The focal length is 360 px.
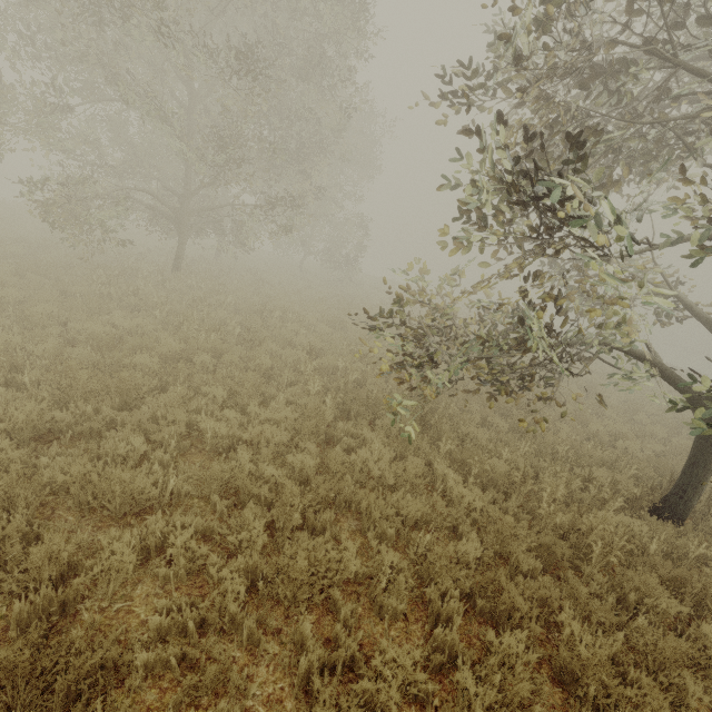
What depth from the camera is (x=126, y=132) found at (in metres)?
14.6

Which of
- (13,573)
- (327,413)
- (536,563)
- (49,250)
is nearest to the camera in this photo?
(13,573)

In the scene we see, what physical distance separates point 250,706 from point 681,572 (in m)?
5.77

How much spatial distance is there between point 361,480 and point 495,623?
253 cm

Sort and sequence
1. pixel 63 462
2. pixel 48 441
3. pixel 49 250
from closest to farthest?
pixel 63 462
pixel 48 441
pixel 49 250

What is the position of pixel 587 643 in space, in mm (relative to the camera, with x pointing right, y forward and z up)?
(2410, 3699, -2988)

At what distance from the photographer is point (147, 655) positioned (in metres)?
2.93

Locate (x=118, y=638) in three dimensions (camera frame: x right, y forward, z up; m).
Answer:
(-2.10, 3.15, -2.50)

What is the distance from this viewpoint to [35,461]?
4488 millimetres

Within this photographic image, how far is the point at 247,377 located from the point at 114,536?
3831 millimetres

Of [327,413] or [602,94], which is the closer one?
[602,94]

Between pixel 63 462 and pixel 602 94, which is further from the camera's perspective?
pixel 602 94

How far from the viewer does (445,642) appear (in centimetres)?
362

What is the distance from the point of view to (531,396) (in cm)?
1183

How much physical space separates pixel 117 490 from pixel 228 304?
10.2 meters

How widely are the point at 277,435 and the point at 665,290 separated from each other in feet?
17.8

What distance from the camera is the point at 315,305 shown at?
1636 cm

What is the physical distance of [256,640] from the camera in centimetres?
334

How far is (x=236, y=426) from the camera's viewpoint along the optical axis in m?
6.17

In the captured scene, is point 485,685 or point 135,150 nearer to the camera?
point 485,685

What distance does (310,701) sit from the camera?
112 inches

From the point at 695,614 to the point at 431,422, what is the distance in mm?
4624

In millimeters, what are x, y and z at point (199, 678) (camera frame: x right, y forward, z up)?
(-1332, 3033, -2744)
